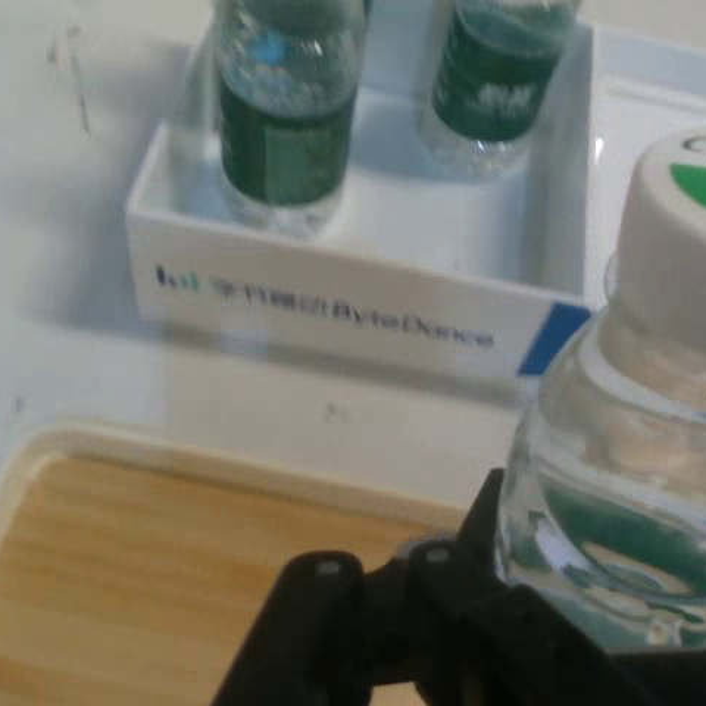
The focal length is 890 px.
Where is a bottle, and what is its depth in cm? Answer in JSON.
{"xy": [287, 52], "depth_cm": 34.9}
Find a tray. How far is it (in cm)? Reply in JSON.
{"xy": [137, 550], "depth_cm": 35.9}
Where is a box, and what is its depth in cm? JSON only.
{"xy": [474, 300], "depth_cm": 38.6}
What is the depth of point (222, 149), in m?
0.415
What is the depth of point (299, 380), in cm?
41.9
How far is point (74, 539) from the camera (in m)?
0.356
